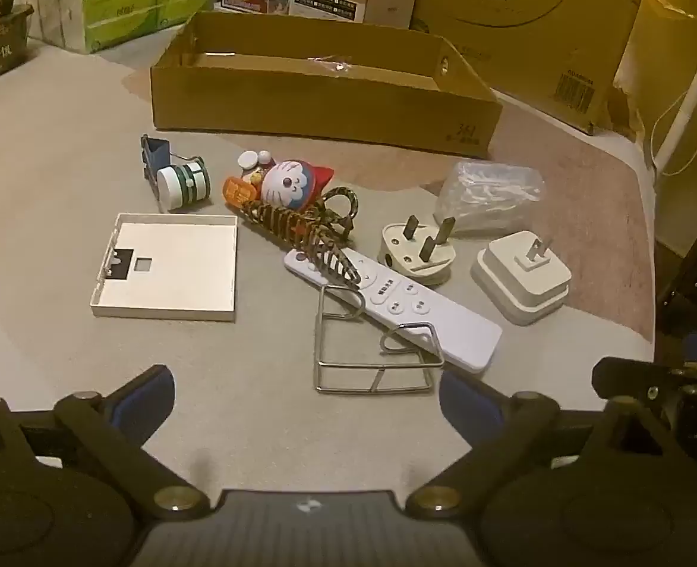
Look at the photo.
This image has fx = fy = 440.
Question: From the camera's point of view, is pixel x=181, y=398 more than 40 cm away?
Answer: no

